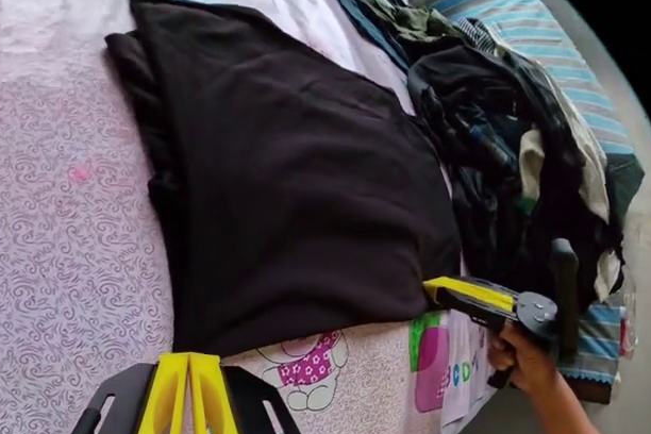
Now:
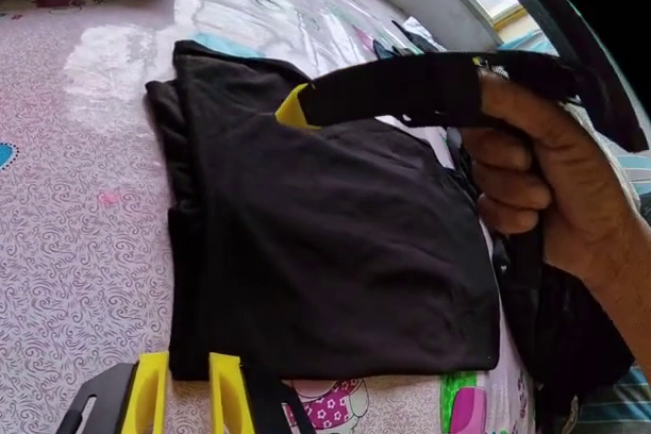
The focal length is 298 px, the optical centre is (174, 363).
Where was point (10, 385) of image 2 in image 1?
[11, 398]
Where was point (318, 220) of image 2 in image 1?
[298, 181]
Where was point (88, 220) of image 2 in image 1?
[62, 201]
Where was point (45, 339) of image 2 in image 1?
[38, 343]
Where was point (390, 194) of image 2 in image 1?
[362, 147]
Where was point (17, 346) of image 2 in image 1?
[9, 355]
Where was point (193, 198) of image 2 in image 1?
[174, 169]
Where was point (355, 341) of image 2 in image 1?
[336, 298]
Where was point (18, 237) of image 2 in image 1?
out of view
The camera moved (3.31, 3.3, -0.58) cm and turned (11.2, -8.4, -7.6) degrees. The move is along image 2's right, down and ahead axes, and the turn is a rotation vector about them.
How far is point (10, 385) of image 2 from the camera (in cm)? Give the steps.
Match in image 1: (11, 398)
Lens distortion: too large to triangulate
Depth ≈ 20.7 cm
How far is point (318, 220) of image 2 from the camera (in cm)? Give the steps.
Match in image 1: (298, 181)
Lens distortion: too large to triangulate
Depth ≈ 25.4 cm
